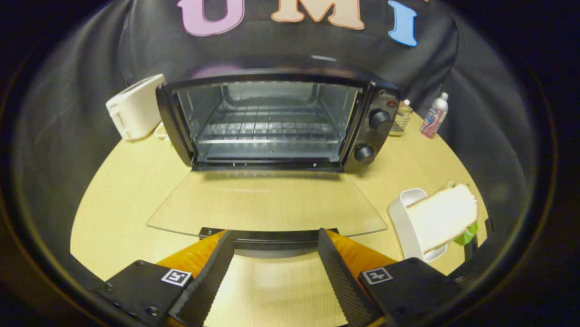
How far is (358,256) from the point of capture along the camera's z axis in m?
0.092

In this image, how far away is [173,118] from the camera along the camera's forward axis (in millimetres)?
206

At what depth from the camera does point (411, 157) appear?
39.8cm

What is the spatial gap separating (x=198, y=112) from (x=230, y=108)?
0.157 m

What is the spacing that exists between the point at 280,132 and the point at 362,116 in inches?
7.10

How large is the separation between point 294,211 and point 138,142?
19.50 inches

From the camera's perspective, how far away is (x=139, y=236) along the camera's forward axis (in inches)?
7.59

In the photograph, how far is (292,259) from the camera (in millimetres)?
210

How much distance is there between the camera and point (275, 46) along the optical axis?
535 mm

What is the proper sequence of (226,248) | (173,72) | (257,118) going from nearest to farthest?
(226,248)
(257,118)
(173,72)

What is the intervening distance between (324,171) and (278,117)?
188 mm

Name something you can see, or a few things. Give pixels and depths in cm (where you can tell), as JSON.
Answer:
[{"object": "white holder", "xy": [404, 218], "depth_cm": 22.4}, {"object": "white appliance", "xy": [136, 107], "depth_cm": 32.2}, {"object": "wooden table", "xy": [115, 196]}, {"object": "small bottle", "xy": [435, 115]}, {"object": "dark handle", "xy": [276, 238], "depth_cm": 19.6}, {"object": "wire rack", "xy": [267, 123]}]

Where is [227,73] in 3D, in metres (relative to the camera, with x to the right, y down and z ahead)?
(-0.073, -0.125, 0.178)

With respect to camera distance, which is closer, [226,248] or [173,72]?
[226,248]

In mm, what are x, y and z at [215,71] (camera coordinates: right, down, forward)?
(-97, -142, 190)

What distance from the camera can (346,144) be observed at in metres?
0.283

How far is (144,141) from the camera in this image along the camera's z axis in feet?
1.243

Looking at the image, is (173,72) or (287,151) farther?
(173,72)
